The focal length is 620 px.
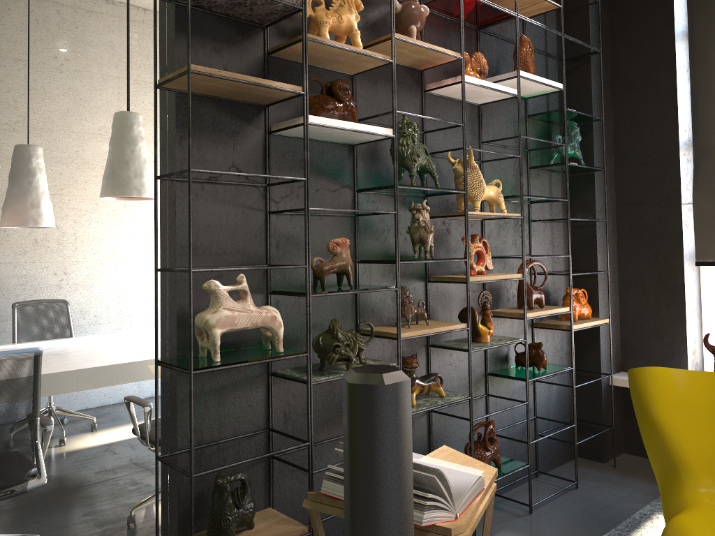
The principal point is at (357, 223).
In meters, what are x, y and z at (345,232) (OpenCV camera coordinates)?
(-0.06, 0.04, 2.88)

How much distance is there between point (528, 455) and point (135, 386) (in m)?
2.16

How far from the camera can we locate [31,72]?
205 cm

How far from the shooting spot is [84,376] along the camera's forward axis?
213 centimetres

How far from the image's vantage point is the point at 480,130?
361 cm

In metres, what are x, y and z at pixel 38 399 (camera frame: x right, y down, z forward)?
(-1.05, 0.58, 2.03)

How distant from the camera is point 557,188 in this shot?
13.7 ft

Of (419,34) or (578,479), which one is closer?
(419,34)

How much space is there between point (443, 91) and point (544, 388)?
2029mm

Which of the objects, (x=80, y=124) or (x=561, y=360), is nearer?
(x=80, y=124)

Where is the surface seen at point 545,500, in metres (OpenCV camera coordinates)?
(1.04, 1.54, 3.43)

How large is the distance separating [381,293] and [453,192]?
2.05 feet

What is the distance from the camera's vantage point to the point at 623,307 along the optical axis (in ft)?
14.1

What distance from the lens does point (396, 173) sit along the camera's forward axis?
2.74 meters

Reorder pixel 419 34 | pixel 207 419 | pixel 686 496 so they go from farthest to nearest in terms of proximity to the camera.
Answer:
pixel 419 34 > pixel 686 496 > pixel 207 419

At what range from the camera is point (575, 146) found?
13.2 ft

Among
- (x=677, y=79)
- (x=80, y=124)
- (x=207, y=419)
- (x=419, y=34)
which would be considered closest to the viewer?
(x=80, y=124)

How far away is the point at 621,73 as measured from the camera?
434 centimetres

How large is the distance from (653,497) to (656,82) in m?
2.62

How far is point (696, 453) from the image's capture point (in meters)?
2.66

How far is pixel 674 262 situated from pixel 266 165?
2.92m

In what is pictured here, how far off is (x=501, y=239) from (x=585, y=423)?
4.95 ft

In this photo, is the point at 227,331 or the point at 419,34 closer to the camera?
the point at 227,331
